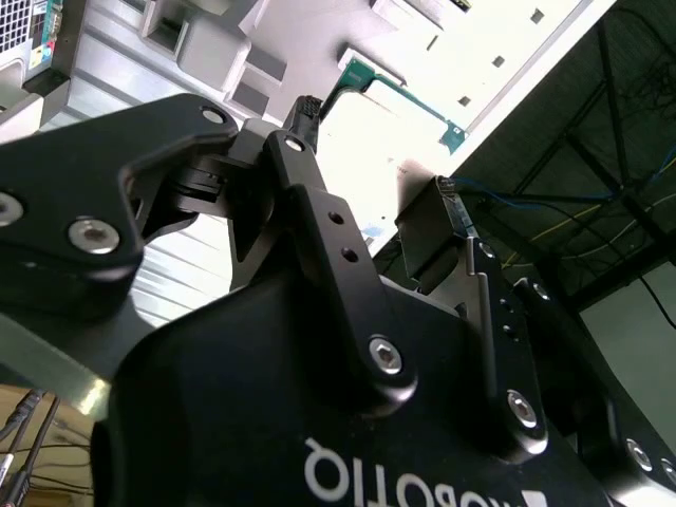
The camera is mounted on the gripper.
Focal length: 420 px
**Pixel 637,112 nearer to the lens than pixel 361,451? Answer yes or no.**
no

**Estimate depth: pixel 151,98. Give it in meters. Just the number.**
0.372

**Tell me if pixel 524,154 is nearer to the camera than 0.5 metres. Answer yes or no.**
no

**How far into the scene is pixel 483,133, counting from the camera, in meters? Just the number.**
0.389

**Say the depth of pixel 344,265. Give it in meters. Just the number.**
0.082

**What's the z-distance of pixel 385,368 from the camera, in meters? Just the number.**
0.067

